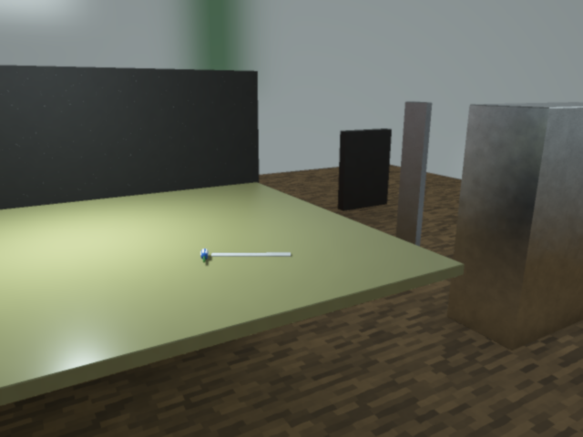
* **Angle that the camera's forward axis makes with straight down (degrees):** 74
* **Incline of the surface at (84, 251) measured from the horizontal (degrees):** 0
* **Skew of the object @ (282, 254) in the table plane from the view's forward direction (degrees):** 89
